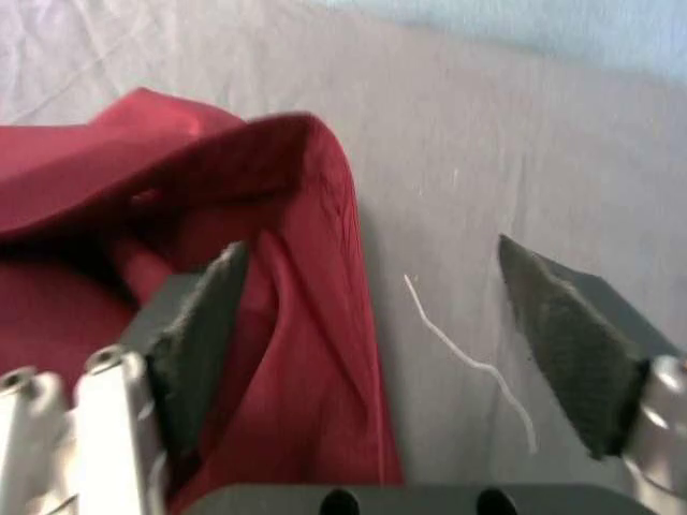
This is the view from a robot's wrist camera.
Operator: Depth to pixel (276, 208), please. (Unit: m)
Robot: 0.205 meters
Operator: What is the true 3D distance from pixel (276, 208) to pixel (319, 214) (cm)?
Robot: 2.7 centimeters
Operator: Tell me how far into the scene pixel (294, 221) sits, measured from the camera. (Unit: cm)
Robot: 20.2 centimeters
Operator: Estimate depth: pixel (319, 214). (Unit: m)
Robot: 0.197 meters
